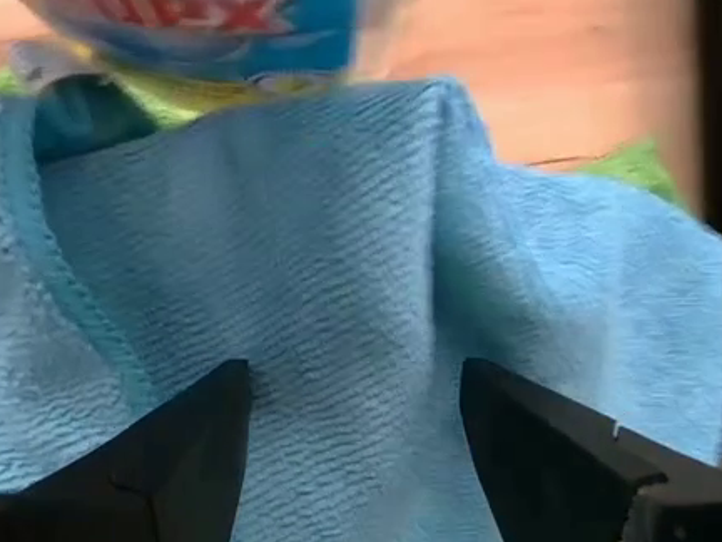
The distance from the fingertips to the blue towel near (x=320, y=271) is 1 in.
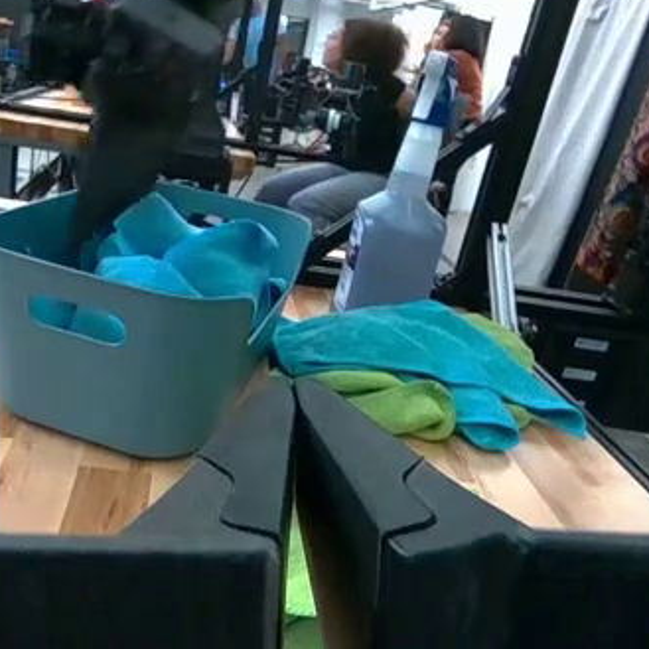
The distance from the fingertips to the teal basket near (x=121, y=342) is 11 in.
